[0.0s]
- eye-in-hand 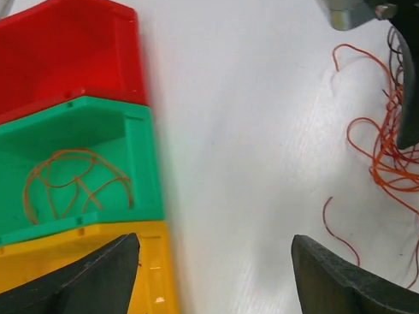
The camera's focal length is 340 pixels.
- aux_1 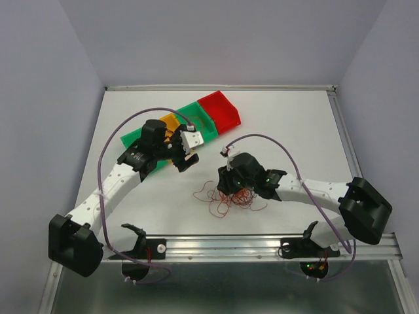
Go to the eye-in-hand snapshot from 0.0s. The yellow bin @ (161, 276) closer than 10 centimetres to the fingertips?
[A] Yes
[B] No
[B]
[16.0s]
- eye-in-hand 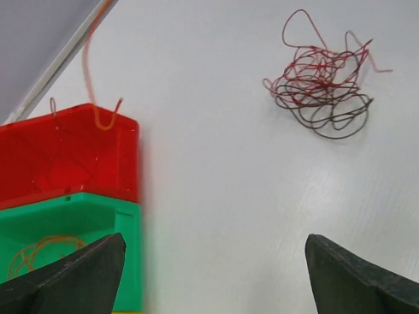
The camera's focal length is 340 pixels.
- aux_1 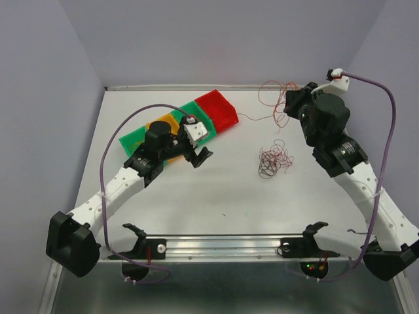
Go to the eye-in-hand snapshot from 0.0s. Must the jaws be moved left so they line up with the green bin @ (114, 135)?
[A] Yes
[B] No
[A]
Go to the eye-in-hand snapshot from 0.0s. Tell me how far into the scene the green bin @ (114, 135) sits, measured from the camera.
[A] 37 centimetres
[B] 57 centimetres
[A]
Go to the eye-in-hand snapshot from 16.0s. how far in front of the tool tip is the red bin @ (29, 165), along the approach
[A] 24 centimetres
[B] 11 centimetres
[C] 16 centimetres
[A]
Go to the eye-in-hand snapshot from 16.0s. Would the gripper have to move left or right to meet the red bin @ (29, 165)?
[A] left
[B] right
[A]
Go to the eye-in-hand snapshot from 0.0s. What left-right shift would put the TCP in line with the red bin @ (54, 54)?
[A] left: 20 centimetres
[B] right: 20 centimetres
[A]
